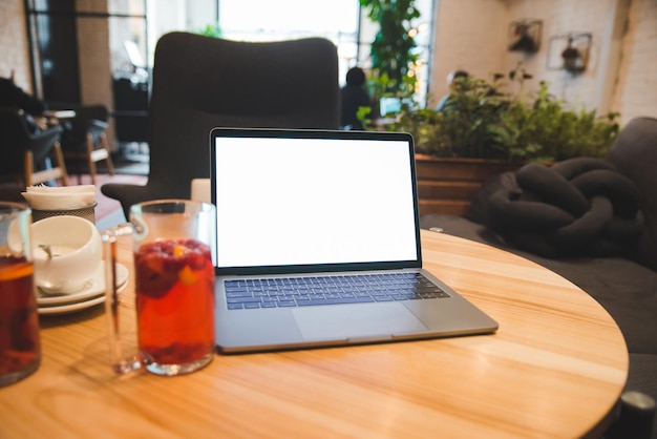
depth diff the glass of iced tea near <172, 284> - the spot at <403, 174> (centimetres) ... -28.6
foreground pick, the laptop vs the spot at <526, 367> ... spot at <526, 367>
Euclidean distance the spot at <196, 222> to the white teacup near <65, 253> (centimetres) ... 18.7
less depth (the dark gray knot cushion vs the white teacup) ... white teacup
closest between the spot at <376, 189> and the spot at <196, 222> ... spot at <196, 222>
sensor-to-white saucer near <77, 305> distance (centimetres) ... 64.7
